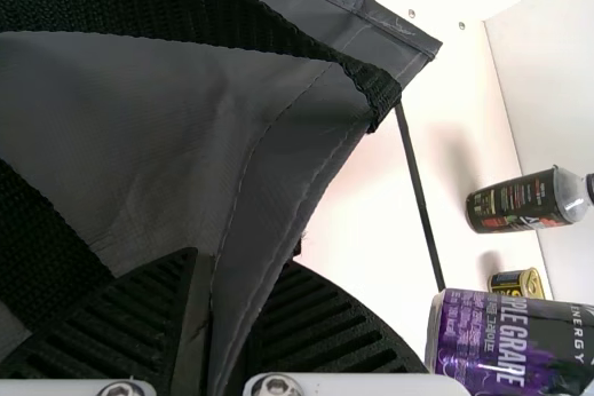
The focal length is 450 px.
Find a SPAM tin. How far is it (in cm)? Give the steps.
Position in the image: (516, 284)
Opposite edges: (489, 278), (541, 283)
Size in pixels = sqrt((541 - 489)^2 + (283 - 278)^2) = 52 px
Real size ≈ 6.9 cm
Distance = focal length * real size / size in pixels = 450 * 6.9 / 52 = 59.7 cm
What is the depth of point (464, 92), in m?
0.679
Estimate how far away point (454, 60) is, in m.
0.678
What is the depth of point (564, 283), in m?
0.725
